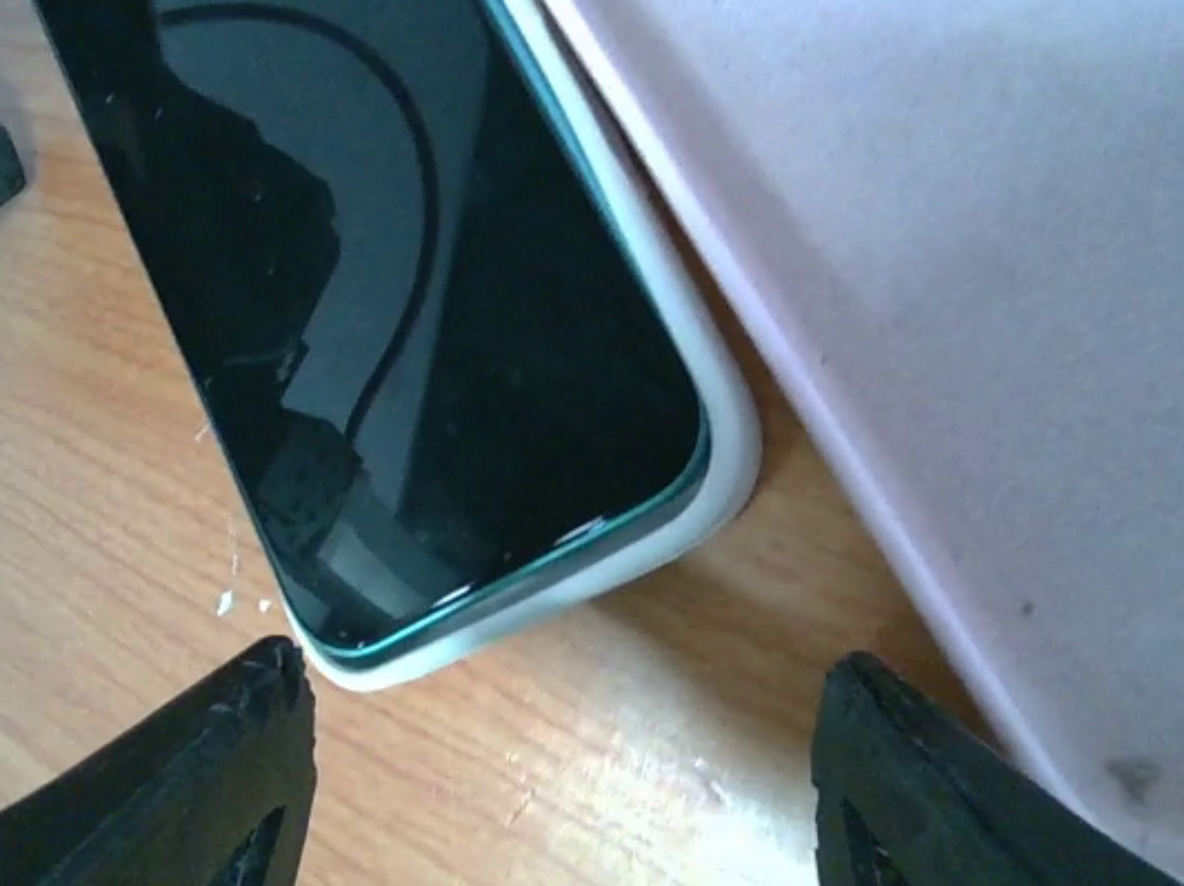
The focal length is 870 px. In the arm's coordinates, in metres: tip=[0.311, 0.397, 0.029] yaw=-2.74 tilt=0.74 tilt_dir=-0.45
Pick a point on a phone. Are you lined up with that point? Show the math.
Phone: pixel (456, 400)
Going straight down, the gripper lands at: (643, 645)
Offset right in the image ~ -0.020 m
Offset up in the image ~ 0.031 m
Image right, in the arm's axes = (cos(yaw), sin(yaw)) = (cos(-2.74), sin(-2.74)) = (-0.920, -0.391)
Image up, in the arm's axes = (-sin(yaw), cos(yaw)) = (0.391, -0.920)
Move = offset right * image right + offset up * image up = -0.020 * (-0.920, -0.391) + 0.031 * (0.391, -0.920) = (0.031, -0.021) m
New position = tip + move = (0.311, 0.397) + (0.031, -0.021) = (0.342, 0.376) m
Length of the move = sqrt(0.031**2 + (-0.021)**2) = 0.037 m
Lined up (within 0.02 m)? 0.037 >= 0.02, so no
